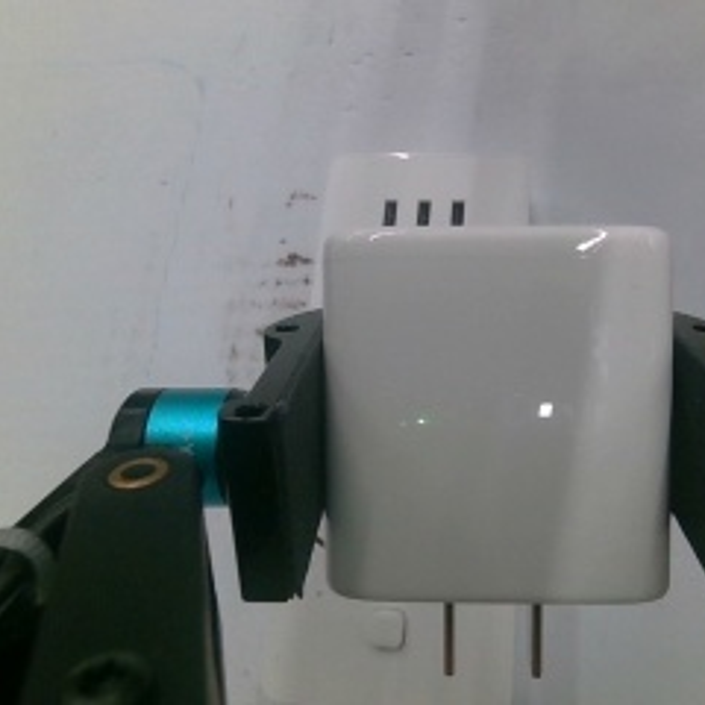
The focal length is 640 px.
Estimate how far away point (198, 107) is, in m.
0.33
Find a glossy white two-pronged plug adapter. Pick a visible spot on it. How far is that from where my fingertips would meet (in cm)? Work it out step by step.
Where the fingertips would meet: at (486, 394), depth ≈ 11.4 cm
Glossy white two-pronged plug adapter: at (497, 315), depth ≈ 8.8 cm
Forward = object depth − fingertip depth = 8.8 − 11.4 = -2.6 cm
Right of the fingertips ≈ -0.1 cm
Down from the fingertips ≈ -1.3 cm
Total distance = √(forward² + right² + down²) = √((-2.6)² + (-0.1)² + (-1.3)²) = 2.9 cm
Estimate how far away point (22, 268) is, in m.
0.31
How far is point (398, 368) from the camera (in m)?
0.09
